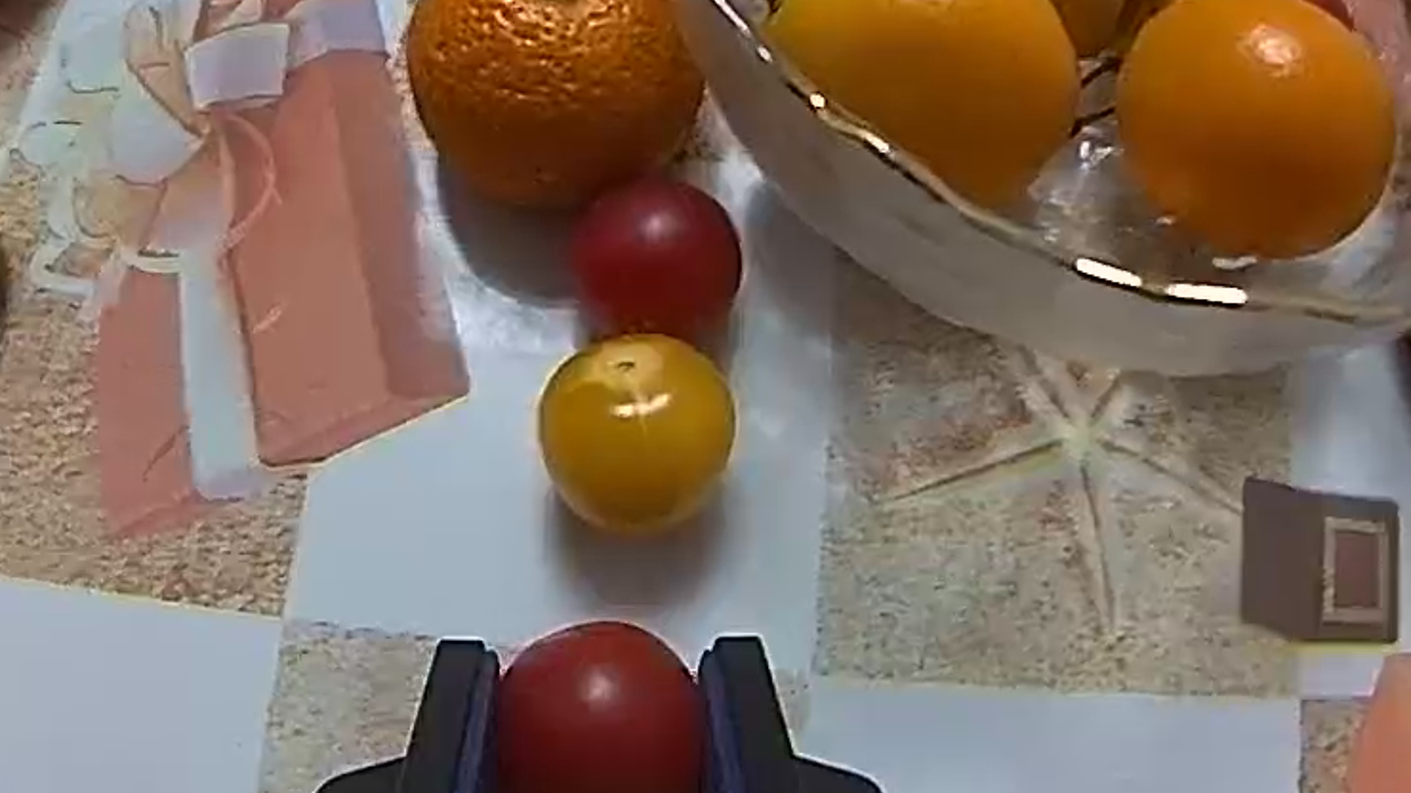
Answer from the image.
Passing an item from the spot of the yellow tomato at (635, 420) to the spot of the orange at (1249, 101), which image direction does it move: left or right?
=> Right.
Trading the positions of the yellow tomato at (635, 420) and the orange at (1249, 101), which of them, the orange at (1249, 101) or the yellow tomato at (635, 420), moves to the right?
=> The yellow tomato.
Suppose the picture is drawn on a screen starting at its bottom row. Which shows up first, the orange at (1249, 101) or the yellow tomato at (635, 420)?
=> The yellow tomato.
